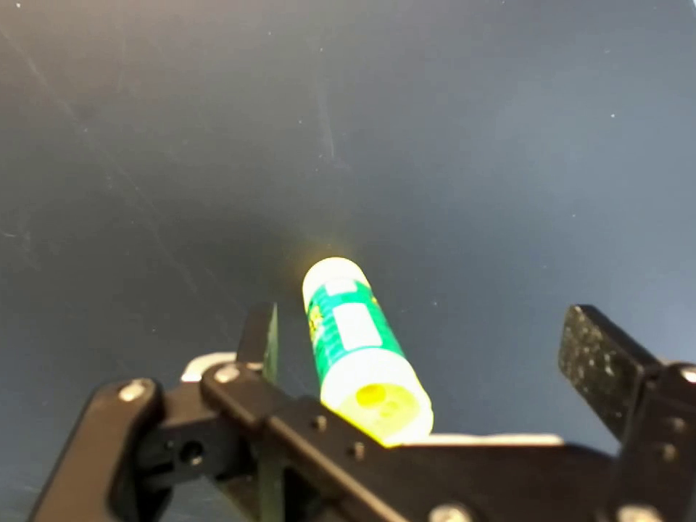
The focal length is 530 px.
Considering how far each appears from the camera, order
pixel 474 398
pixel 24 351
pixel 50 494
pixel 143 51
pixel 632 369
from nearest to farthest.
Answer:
pixel 50 494 → pixel 632 369 → pixel 143 51 → pixel 24 351 → pixel 474 398

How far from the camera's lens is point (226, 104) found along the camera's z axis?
0.23 m

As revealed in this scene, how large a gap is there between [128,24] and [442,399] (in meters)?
0.23

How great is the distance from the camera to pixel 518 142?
0.807 feet

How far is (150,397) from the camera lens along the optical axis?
4.11 inches

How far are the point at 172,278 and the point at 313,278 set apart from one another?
2.61 inches

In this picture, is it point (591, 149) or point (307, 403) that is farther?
point (591, 149)

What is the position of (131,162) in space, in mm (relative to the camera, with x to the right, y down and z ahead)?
(-94, -43, 227)

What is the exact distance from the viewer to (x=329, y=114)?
0.759ft

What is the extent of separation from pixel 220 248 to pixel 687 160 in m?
0.22

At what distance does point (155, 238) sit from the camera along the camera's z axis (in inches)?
9.38

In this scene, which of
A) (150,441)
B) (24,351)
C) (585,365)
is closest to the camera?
(150,441)

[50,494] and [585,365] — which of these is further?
[585,365]

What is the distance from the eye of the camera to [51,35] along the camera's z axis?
0.21 meters

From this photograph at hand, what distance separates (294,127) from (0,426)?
8.13 inches

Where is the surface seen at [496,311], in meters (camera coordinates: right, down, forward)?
(0.074, 0.025, 0.271)

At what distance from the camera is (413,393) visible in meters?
0.15

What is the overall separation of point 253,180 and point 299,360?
93 mm

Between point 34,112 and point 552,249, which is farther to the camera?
point 552,249

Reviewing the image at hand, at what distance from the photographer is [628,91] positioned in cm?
24.6

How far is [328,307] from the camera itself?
19.8cm

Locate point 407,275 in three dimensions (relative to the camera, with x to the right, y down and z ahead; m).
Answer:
(0.028, 0.007, 0.259)

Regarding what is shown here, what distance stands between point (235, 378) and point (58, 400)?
0.19 meters
